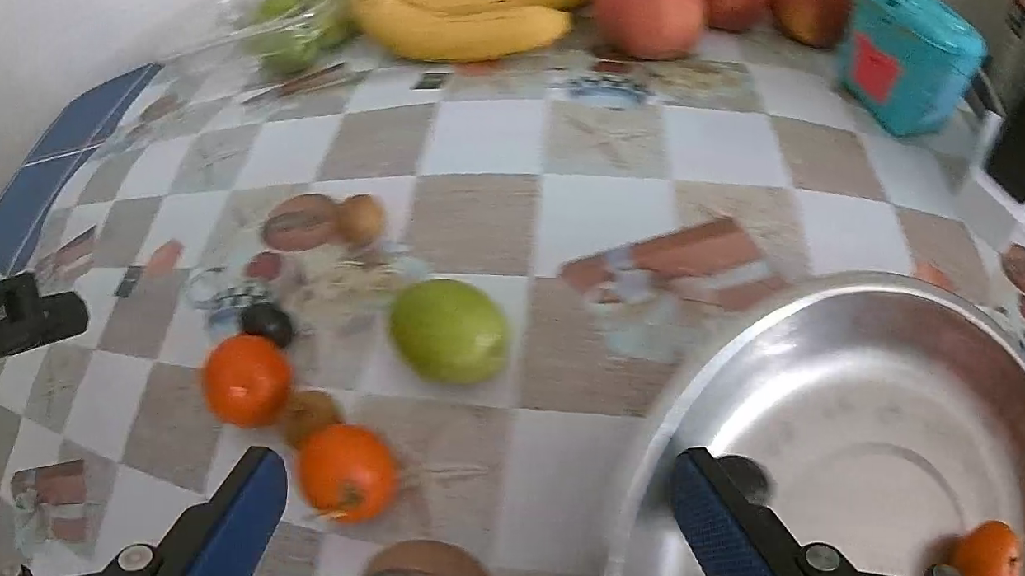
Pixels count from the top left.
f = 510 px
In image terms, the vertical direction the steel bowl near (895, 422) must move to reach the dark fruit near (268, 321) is up.
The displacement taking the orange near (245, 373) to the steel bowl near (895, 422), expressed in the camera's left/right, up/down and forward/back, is 26.9cm to the right, 2.1cm down and 3.6cm back.
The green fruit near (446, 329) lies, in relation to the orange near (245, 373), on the right side of it in the image.
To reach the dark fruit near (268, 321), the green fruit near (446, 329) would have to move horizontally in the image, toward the left.
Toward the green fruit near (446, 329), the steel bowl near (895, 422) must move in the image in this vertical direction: up.
